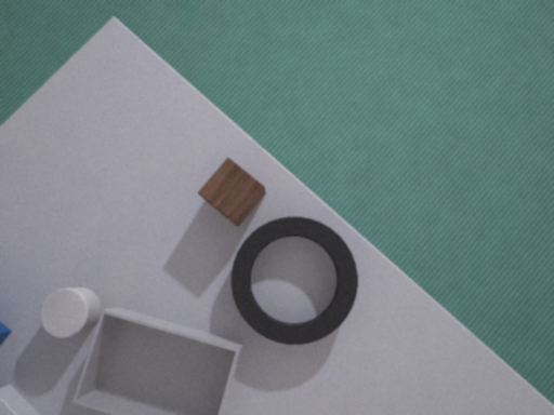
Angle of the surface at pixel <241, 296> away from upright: 90 degrees
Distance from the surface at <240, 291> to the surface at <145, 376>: 112mm
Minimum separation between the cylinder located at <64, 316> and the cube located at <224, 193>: 127mm
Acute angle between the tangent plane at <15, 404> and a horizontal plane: 89 degrees
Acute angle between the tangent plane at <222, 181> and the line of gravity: 90 degrees
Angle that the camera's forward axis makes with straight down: 8 degrees
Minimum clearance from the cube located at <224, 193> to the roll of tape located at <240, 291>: 15mm
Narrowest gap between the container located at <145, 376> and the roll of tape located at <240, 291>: 17mm
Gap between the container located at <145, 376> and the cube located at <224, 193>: 95mm
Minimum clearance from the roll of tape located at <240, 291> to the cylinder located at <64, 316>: 118mm
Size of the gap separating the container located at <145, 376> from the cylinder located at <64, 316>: 12mm
